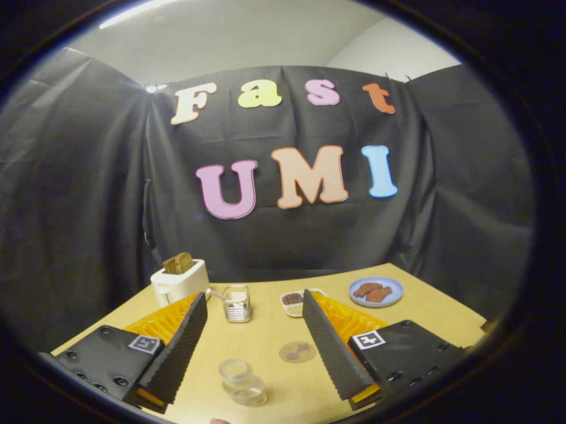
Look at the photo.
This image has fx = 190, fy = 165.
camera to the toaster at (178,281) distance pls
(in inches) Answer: Approx. 18 inches
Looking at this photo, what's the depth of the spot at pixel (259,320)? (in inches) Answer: Approx. 19 inches
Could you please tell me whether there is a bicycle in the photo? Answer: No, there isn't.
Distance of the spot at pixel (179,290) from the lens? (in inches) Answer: Approx. 17 inches
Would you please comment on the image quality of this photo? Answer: The image has strong fisheye distortion with dark, rounded edges.
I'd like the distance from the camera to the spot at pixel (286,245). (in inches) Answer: Approx. 35 inches
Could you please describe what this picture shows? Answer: A fisheye view shows two black and orange gripper fingers over a light wooden table with a toaster, small containers and a plate of brown food, in front of a black curtain with colourful letters spelling "Fast UMI".
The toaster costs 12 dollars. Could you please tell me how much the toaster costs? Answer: 12 dollars
